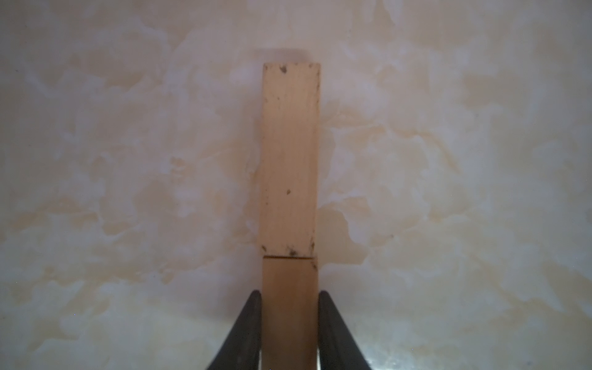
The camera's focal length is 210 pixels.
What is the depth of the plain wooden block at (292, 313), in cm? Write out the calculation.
True span ≈ 2.2 cm
Opposite edges: (261, 313), (317, 313)
Span in pixels = 317 − 261 = 56 px
Depth = focal length × true span / span in pixels = 210 × 2.2 / 56 = 8.3 cm
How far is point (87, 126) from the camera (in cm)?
10.5
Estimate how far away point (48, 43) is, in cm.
10.6
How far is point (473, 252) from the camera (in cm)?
9.6
